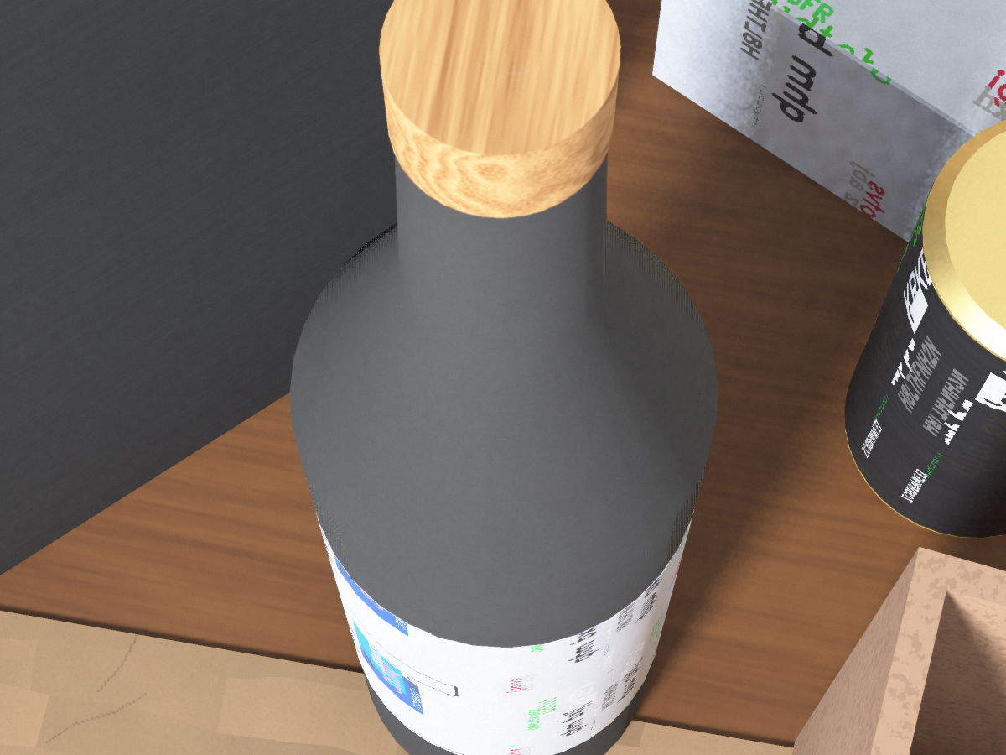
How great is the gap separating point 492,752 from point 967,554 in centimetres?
15.1

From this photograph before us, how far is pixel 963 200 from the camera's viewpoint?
0.44 meters

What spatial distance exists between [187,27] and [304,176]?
8.2 cm

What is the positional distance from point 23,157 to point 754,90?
24.5 centimetres

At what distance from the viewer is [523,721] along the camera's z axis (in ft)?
1.43

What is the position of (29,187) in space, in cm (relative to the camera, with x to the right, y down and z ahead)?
(-9.2, -3.7, 39.1)

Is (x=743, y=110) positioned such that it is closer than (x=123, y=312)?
No

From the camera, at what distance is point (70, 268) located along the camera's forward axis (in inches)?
16.78

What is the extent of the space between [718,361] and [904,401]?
8.2cm

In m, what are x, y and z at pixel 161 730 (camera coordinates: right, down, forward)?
(-0.089, 0.092, 0.520)

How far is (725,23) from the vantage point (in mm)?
543

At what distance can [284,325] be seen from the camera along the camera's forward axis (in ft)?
1.70

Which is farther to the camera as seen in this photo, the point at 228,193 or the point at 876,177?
the point at 876,177

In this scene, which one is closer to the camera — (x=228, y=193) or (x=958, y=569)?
(x=958, y=569)

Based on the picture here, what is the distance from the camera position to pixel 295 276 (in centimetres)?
49.7

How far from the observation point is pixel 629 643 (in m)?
0.41

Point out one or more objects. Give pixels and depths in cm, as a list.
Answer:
- bottle [504, 396]: 30.7 cm

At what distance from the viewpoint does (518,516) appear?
0.33 m
